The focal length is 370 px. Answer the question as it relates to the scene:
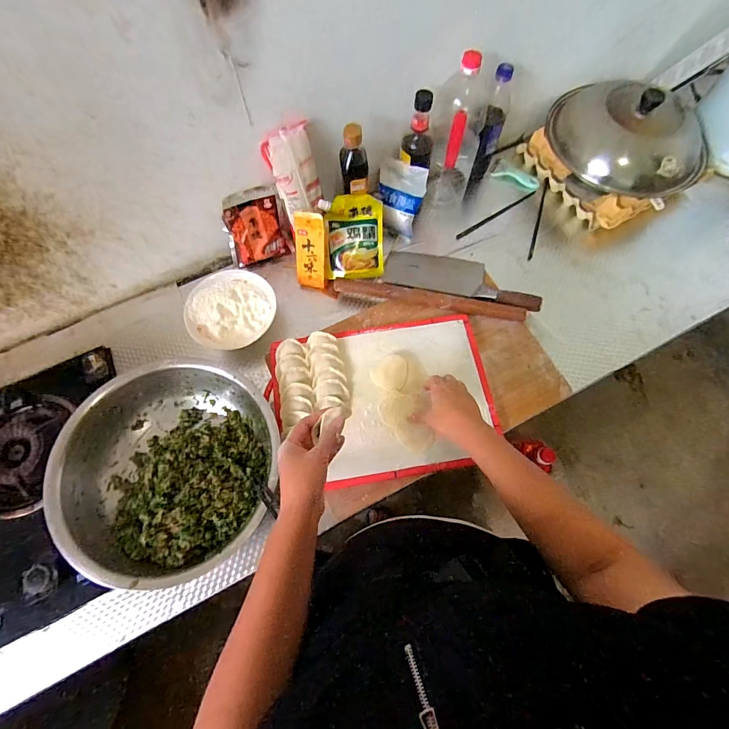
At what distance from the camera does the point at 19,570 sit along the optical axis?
574 mm

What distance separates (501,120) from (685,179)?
412 mm

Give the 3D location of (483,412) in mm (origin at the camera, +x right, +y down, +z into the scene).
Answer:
(209, 85, 652)

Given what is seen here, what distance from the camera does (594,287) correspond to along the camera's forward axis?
777 millimetres

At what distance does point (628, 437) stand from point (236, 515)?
1480mm

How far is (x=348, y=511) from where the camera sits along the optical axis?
2.049ft

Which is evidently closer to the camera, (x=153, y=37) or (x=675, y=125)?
(x=153, y=37)

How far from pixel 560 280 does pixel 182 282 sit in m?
0.81

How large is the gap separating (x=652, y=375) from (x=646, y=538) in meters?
0.63

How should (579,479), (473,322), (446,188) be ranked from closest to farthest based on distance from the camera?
(473,322), (446,188), (579,479)

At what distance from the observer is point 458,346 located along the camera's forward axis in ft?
2.30

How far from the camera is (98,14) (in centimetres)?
42.1

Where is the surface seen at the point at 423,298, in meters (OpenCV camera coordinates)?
(0.119, -0.133, 0.742)

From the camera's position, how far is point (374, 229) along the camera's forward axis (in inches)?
29.78

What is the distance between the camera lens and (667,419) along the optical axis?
57.56 inches

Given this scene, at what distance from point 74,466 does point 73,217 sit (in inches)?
15.62

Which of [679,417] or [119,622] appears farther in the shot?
[679,417]

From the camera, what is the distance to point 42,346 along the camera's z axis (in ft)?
2.49

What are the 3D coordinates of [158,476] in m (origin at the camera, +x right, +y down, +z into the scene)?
(-0.332, 0.181, 0.597)

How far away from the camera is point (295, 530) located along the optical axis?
407 mm

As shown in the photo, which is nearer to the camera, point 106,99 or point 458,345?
point 106,99

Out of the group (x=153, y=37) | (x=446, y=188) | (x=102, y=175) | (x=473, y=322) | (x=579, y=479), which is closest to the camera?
(x=153, y=37)

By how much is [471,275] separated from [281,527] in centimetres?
59.8
